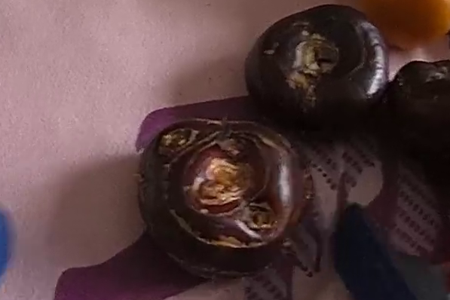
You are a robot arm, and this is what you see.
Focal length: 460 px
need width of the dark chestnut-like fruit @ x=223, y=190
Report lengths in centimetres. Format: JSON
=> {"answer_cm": 4.0}
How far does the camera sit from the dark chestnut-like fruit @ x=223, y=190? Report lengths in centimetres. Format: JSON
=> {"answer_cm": 10.1}
